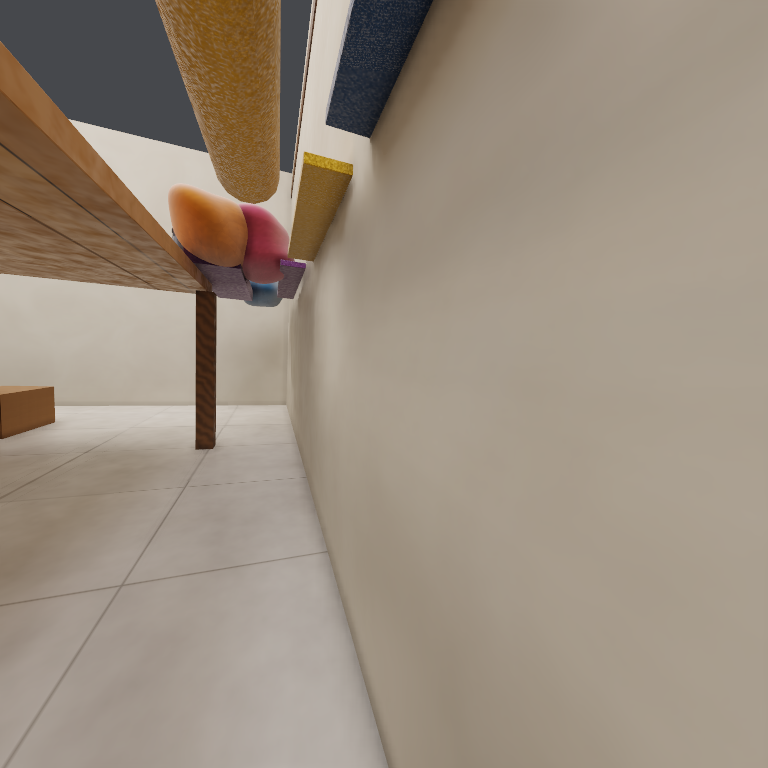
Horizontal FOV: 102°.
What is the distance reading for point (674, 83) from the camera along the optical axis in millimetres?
106

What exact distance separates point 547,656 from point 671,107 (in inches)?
9.15

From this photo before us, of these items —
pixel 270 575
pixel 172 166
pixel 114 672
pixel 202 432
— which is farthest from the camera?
pixel 172 166

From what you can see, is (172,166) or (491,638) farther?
(172,166)

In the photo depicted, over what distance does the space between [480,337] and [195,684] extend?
0.568 metres

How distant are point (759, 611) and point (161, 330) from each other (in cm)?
287.7

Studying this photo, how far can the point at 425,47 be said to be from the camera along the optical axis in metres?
0.287

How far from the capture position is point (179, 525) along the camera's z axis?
2.540ft

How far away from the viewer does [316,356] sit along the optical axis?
940 millimetres

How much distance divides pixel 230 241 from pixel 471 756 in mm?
1160

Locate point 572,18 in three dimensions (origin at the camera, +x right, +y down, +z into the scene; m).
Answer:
(0.088, -0.170, 0.144)

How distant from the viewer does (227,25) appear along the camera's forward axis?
287mm

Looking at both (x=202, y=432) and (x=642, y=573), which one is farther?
(x=202, y=432)

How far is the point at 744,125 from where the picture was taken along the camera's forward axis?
90 mm

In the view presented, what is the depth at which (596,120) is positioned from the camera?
132 millimetres

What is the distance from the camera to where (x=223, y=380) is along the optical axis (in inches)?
97.75

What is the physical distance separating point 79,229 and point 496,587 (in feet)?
3.280

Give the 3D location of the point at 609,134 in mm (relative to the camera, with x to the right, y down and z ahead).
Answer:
(92, -102, 127)

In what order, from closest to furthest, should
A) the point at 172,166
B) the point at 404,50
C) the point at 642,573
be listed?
1. the point at 642,573
2. the point at 404,50
3. the point at 172,166

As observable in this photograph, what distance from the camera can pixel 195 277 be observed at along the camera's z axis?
110.9cm

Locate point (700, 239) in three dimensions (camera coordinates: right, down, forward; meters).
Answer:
(0.101, -0.046, 0.099)

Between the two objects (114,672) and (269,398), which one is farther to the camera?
(269,398)

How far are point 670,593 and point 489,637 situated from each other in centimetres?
12.3
